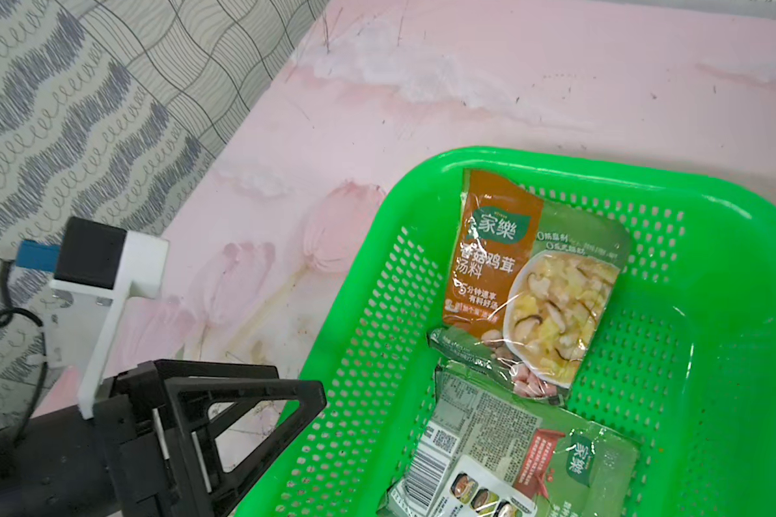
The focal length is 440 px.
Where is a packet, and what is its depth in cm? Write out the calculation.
Position in the image: (539, 260)
Edges: (487, 373), (552, 202)
Size in pixels = √((552 - 487)² + (373 - 202)²) = 183 px
Real size ≈ 12.7 cm
Distance = focal length × real size / size in pixels = 440 × 12.7 / 183 = 30.5 cm
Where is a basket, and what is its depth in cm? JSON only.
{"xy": [695, 377], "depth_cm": 29.9}
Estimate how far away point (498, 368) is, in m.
0.333
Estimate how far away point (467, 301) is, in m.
0.351
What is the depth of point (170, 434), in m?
0.191
